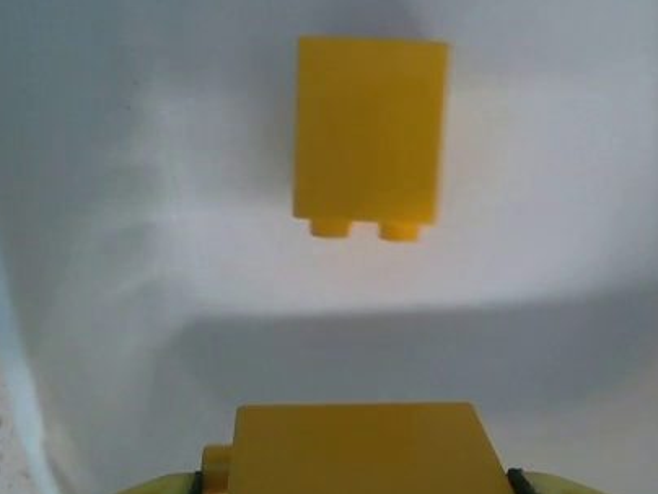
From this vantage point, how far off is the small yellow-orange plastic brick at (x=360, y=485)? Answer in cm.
8.4 centimetres or so.
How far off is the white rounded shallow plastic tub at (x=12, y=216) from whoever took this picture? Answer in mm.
I'd say 118 millimetres.
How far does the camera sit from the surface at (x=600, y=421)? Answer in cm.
It's roughly 17.5 centimetres from the lens.
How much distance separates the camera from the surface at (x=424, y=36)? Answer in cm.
It's 16.1 centimetres away.
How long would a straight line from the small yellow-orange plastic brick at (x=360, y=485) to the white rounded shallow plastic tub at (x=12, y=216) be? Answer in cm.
Roughly 8.1 centimetres.
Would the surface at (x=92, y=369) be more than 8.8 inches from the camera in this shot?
no
